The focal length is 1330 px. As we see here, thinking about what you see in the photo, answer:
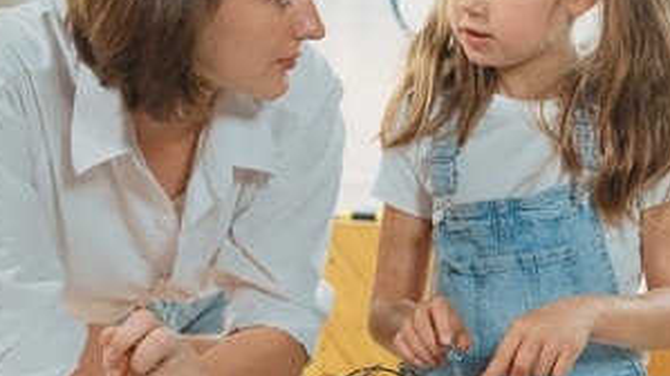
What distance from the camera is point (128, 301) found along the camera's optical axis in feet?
5.14

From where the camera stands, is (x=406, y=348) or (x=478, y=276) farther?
(x=478, y=276)

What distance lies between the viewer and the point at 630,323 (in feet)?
4.41

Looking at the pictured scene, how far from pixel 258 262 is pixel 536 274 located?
31 cm

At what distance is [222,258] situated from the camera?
150cm

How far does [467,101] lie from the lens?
5.12 ft

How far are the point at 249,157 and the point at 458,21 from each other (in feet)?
0.94

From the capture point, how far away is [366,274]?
2655mm

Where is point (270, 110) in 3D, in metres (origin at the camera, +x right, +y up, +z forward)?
(-0.07, 0.09, 1.47)

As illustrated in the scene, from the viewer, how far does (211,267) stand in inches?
60.5

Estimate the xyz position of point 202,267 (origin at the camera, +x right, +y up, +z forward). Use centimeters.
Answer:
(-15, -9, 153)

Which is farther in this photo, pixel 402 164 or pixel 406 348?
pixel 402 164

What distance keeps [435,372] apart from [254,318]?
0.22 meters

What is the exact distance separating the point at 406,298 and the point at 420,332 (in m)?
0.33

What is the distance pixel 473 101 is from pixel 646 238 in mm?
251

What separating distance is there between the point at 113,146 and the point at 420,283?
0.44m

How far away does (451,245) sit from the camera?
152cm

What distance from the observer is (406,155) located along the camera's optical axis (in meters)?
1.58

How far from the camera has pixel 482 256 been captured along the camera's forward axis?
149cm

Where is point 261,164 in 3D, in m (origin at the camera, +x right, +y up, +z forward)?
(-0.08, 0.03, 1.44)
